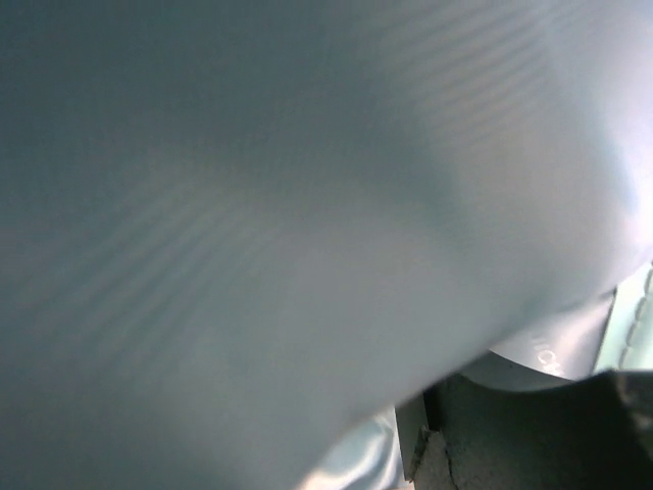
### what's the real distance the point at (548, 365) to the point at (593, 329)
22 millimetres

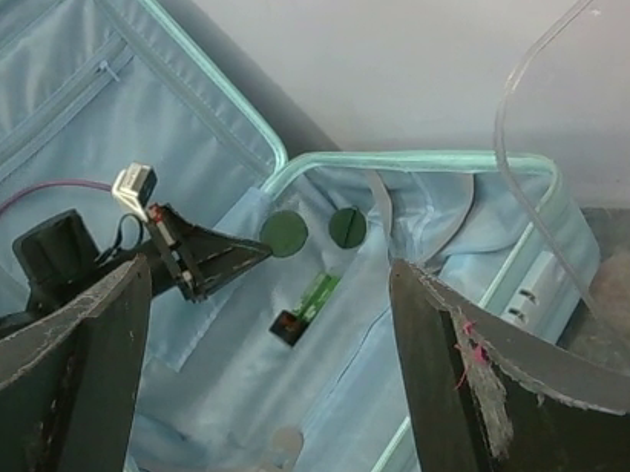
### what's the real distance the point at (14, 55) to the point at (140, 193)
244 millimetres

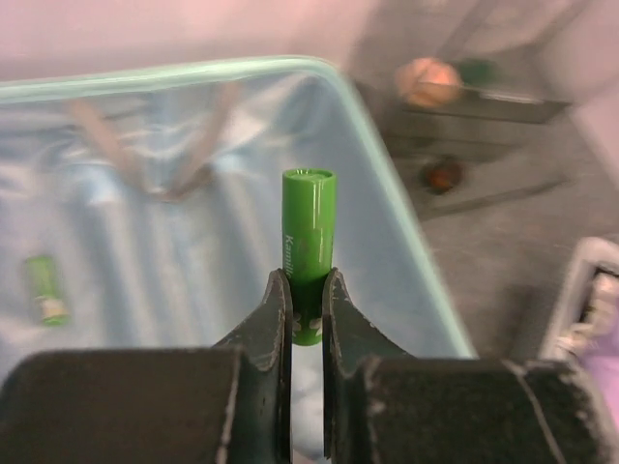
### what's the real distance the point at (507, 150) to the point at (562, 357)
369 millimetres

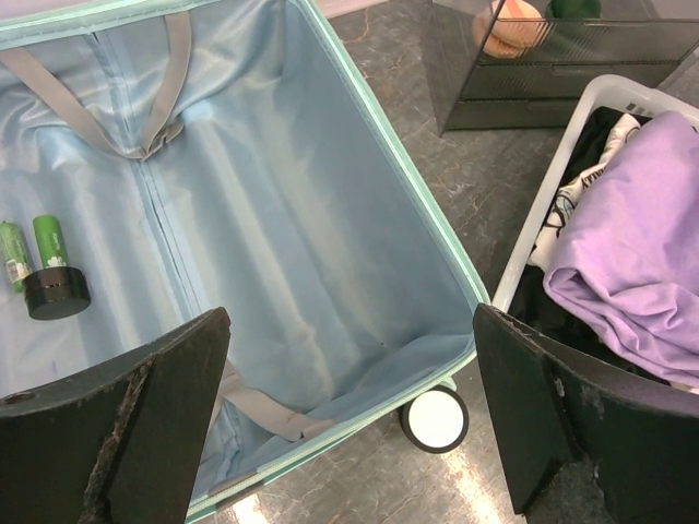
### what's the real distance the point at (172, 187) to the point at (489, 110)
359 millimetres

